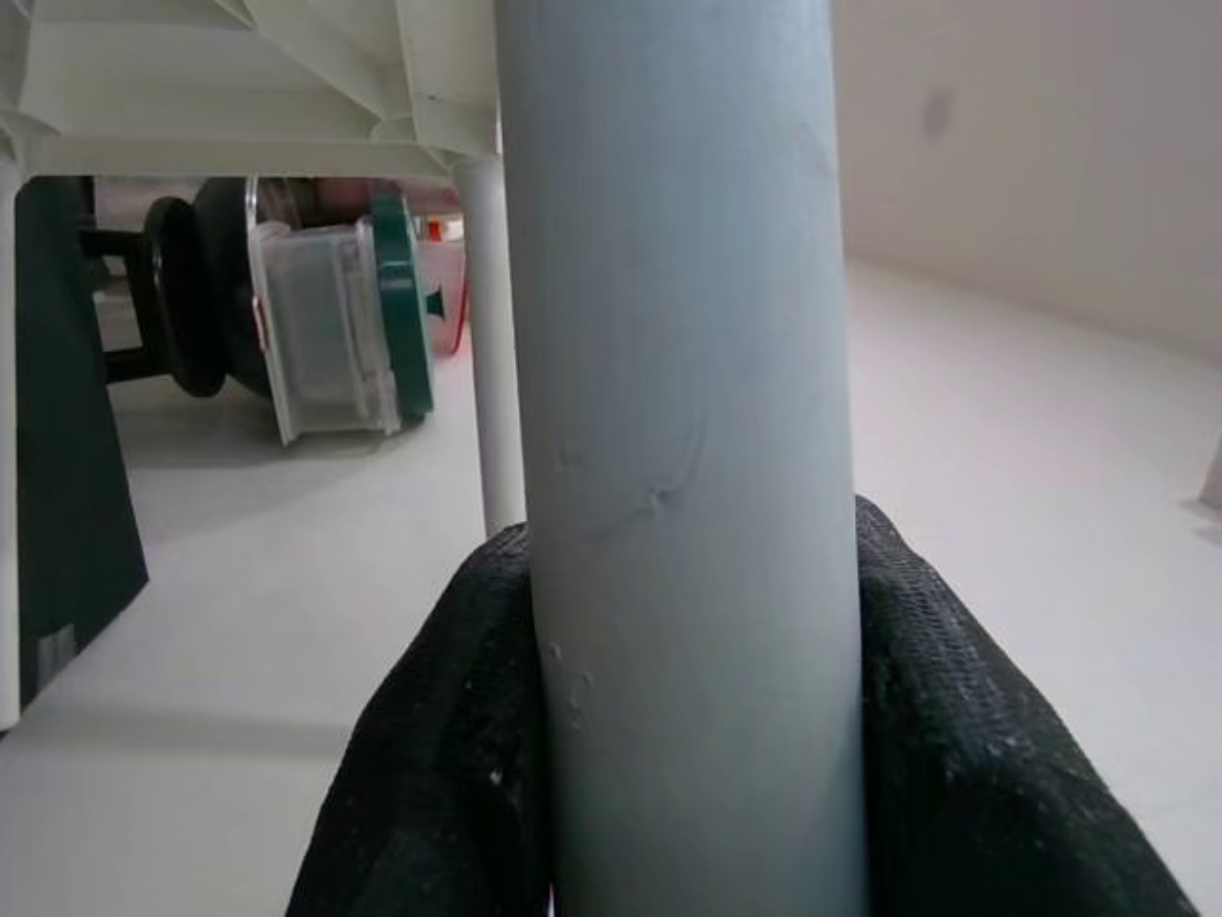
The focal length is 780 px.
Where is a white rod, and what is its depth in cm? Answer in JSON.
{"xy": [673, 125], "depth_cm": 5.8}
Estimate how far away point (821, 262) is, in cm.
6.3
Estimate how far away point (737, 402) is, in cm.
5.9
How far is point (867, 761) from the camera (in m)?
0.07
